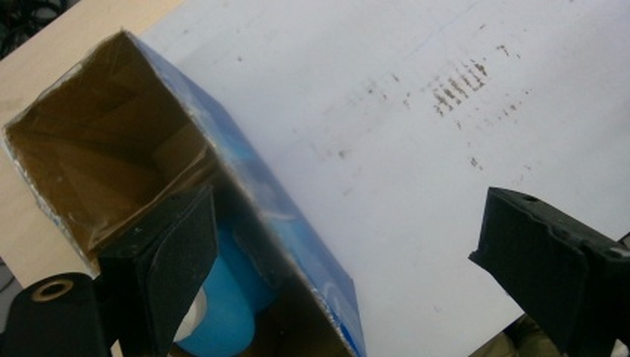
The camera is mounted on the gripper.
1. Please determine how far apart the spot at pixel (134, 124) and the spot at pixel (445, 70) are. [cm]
31.9 cm.
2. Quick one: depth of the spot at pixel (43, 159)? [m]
0.208 m.
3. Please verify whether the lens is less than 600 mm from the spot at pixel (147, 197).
Yes.
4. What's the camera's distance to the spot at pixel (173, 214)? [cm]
7.8 cm.
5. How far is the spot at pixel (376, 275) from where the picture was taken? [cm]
34.8 cm.
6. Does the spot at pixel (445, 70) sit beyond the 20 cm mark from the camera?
Yes.
